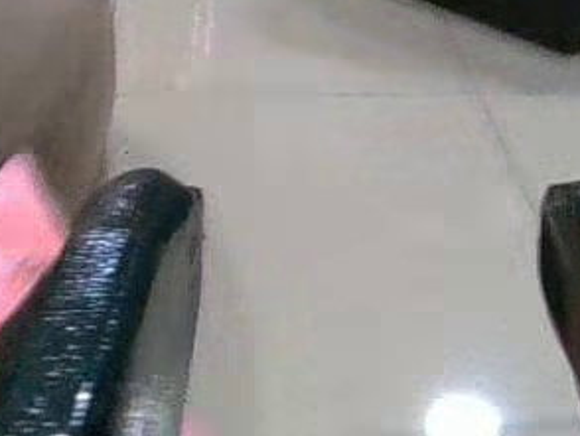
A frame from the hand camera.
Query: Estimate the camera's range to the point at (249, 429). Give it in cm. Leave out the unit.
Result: 76.2
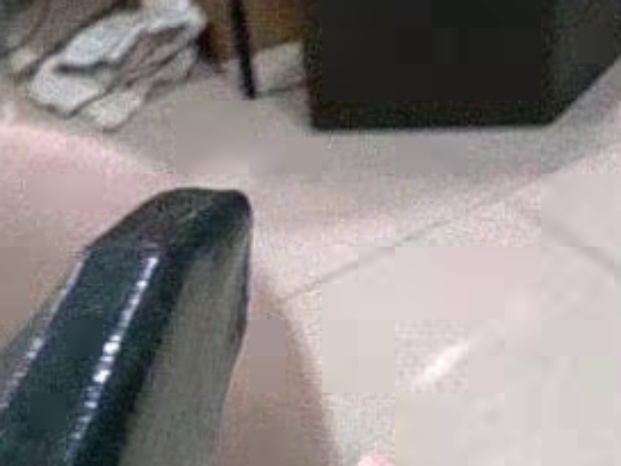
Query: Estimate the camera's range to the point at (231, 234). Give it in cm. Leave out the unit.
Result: 10.1
